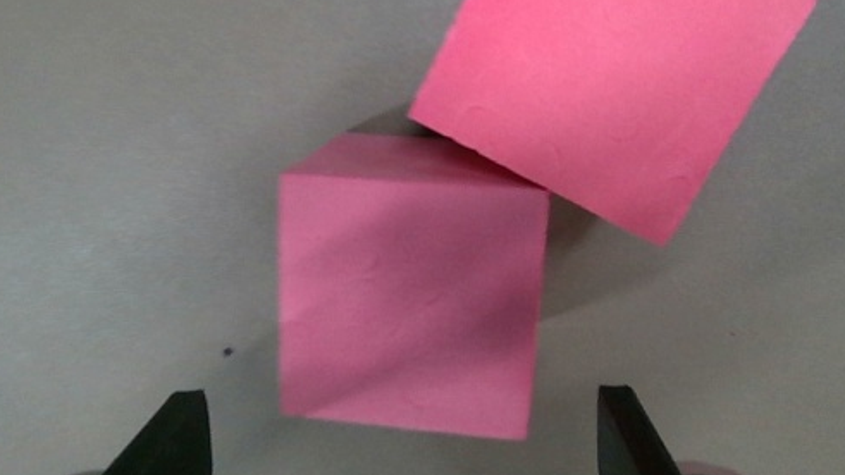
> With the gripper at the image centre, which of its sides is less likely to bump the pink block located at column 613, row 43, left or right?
Left.
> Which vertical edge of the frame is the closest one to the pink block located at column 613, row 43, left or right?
Right.
